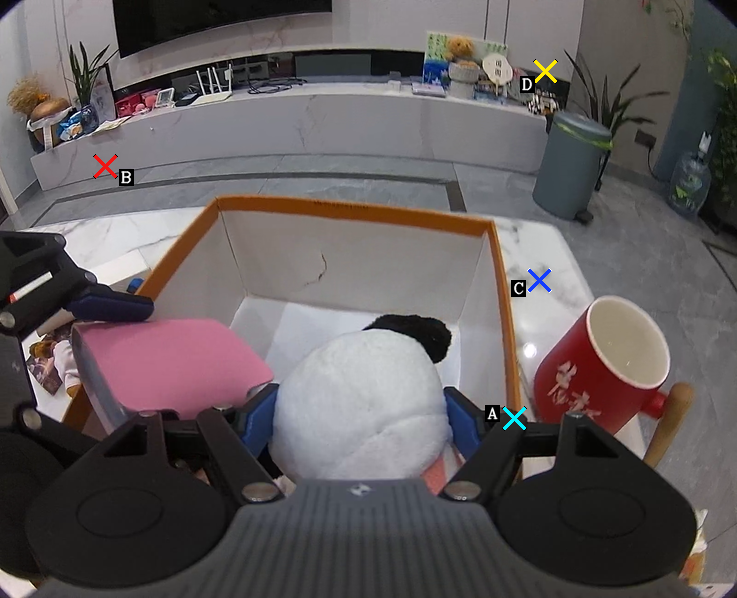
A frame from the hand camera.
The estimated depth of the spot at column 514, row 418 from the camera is 8.8 centimetres.
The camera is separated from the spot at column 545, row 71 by 119.2 centimetres.
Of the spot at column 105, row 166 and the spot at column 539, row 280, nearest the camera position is the spot at column 539, row 280.
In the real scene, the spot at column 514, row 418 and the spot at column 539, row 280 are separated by 32.3 centimetres, point to point.
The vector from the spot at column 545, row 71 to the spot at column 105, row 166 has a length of 244.1 centimetres.
